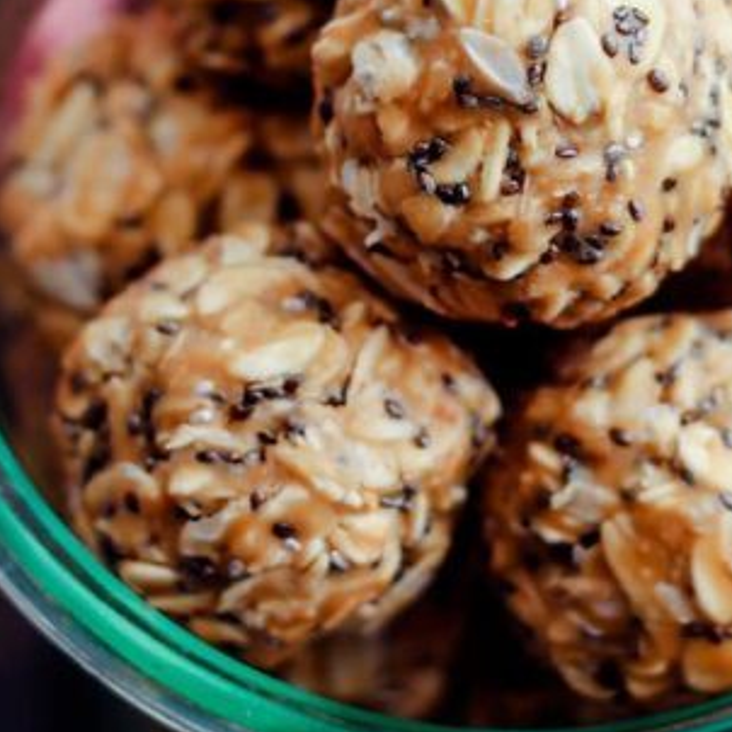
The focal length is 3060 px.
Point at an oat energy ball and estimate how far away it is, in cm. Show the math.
Location: (270, 444)
Endpoints: (86, 328), (444, 551)
Span in pixels = √((444 - 86)² + (551 - 328)²) = 422 px
Actual span ≈ 3.3 cm
Depth = focal length · actual span / span in pixels = 3060 · 3.3 / 422 = 23.9 cm
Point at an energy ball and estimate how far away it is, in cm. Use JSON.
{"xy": [532, 105], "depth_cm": 23.1}
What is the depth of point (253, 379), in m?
0.240
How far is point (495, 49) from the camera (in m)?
0.230
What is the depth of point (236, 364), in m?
0.240
